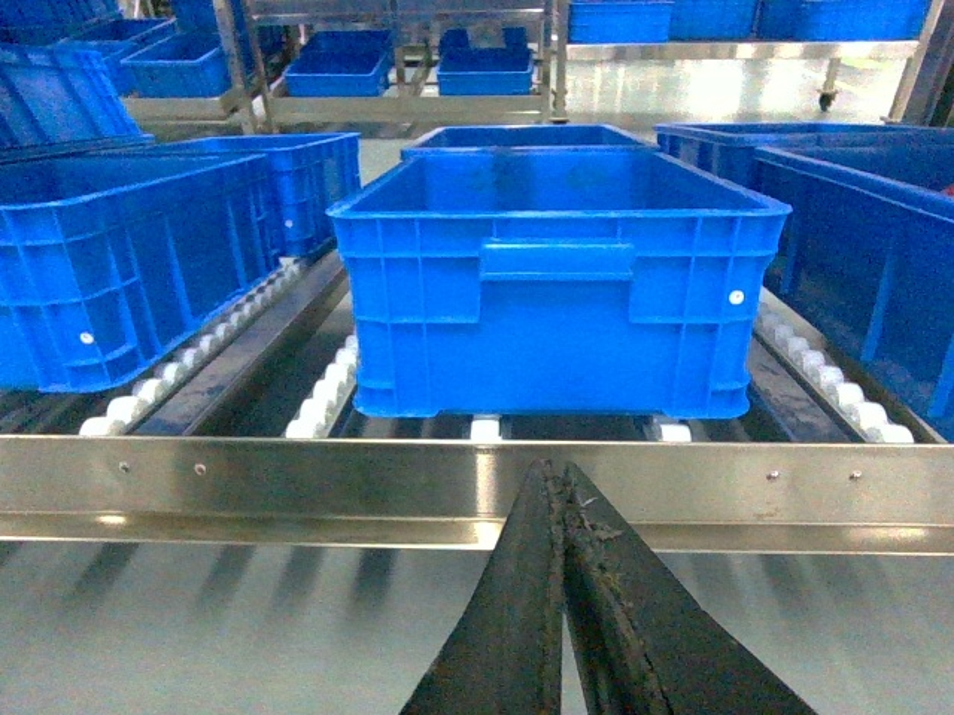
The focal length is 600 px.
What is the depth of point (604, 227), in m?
0.402
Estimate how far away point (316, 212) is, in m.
0.947
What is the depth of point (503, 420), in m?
0.493
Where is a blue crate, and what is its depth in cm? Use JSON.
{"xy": [585, 279], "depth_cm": 40.9}
